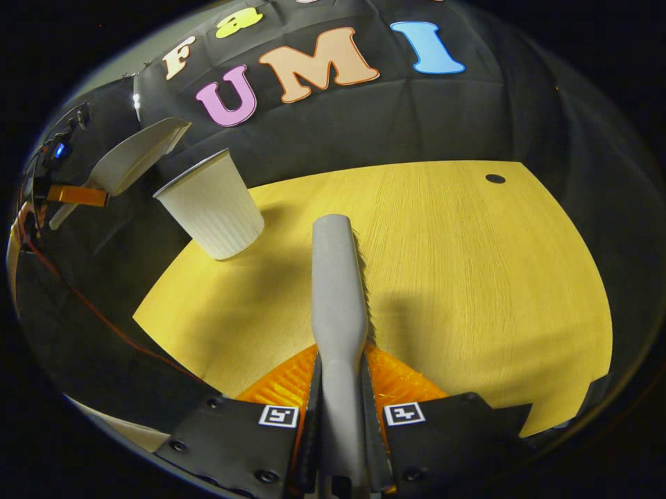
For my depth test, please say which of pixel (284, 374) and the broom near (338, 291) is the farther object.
The broom near (338, 291).
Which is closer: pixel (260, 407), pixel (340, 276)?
Pixel (260, 407).
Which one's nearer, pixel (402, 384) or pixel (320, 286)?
Pixel (402, 384).
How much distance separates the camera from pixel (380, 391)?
Around 3.2 inches.
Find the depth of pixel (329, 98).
Around 18.2 inches.
